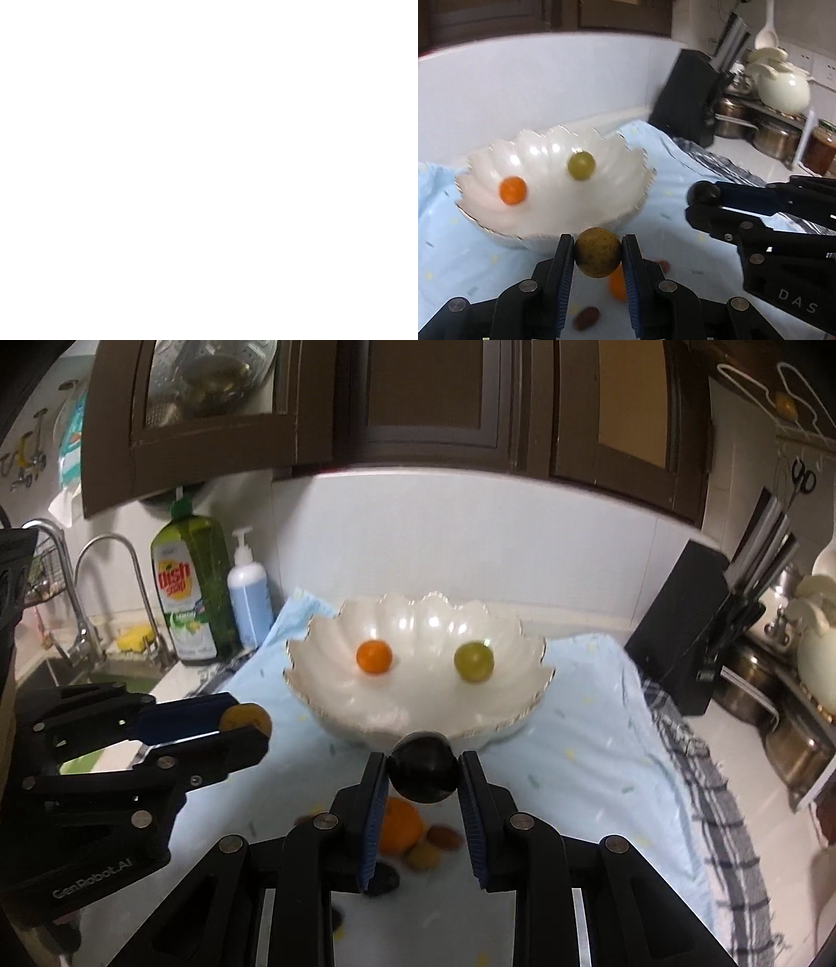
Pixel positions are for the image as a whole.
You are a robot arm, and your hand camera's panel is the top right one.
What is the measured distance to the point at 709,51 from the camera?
0.678m

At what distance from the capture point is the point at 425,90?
0.259 m

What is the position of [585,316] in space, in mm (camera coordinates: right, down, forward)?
(-37, 142, 199)

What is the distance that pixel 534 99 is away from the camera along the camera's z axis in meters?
0.416

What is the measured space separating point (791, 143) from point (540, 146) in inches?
24.56

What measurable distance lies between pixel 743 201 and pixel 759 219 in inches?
1.46

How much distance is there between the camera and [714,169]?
49.5 cm

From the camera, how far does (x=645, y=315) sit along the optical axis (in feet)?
0.226

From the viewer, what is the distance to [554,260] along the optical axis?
9.1 centimetres

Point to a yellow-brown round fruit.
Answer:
[599,252]

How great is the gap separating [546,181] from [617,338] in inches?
11.00

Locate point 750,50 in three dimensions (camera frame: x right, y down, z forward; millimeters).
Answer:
(355, -332, 550)

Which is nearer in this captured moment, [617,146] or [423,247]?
[423,247]

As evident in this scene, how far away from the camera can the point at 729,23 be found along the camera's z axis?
0.379 meters

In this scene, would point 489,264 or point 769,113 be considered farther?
point 769,113

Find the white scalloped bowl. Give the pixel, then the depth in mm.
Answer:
[632,165], 379 mm

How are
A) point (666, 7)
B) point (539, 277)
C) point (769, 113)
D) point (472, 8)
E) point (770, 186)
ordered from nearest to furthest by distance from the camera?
point (539, 277), point (770, 186), point (472, 8), point (769, 113), point (666, 7)

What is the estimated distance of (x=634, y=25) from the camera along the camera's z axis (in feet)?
1.900

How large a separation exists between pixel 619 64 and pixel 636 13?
19.7 cm

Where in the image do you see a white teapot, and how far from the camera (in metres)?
(782,89), 0.474 metres
